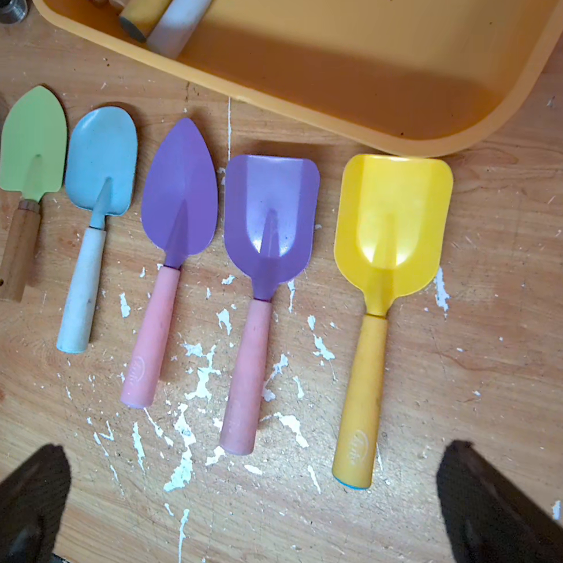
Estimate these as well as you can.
Input: Give the depth of the light blue rounded shovel at x=102, y=140 relative to the camera. Give it in inches. Format: JSON
Output: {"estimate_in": 14}
Input: Give the depth of the purple shovel at x=272, y=185 relative to the camera. Give it in inches. Format: JSON
Output: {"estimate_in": 11}
Input: whats the distance to the yellow shovel at x=395, y=197 from the gripper fingers
Give it in inches. Format: JSON
Output: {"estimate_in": 8}
Input: Left or right: which way must the jaws travel to line up with the pink handle at x=141, y=383? Format: JSON
Output: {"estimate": "left"}
